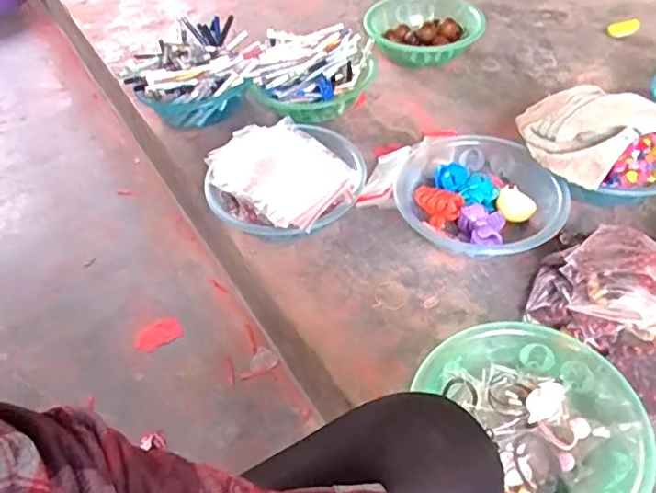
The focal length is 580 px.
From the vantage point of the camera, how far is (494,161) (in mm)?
886

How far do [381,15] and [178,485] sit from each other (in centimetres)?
106.7

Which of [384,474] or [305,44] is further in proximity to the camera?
[305,44]

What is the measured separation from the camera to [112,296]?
1063mm

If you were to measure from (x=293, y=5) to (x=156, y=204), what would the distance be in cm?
56.0

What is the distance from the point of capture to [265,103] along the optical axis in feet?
3.384

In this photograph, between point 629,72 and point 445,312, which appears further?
point 629,72

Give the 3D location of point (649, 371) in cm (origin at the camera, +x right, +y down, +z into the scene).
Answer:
(36.8, 14.3, 66.1)

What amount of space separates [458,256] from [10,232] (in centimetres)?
92.5

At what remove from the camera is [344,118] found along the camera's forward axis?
102.3 centimetres

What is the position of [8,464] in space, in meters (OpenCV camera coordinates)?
(-0.122, 0.083, 0.220)

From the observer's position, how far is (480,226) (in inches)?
31.50

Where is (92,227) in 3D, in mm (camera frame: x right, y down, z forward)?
(-487, -39, 1192)

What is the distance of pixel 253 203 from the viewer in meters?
0.801

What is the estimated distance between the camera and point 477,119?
1.056 metres

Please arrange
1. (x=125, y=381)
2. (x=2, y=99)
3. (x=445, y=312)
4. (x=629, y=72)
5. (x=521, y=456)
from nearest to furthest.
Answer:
(x=521, y=456) < (x=445, y=312) < (x=125, y=381) < (x=629, y=72) < (x=2, y=99)

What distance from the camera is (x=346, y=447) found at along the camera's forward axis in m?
0.402

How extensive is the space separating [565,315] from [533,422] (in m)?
0.157

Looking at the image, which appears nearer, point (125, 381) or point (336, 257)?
point (336, 257)

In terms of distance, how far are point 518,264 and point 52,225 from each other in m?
0.925

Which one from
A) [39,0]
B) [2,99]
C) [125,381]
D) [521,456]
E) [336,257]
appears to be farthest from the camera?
[39,0]

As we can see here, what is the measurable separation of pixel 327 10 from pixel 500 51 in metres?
0.424

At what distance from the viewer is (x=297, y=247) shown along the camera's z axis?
2.781ft
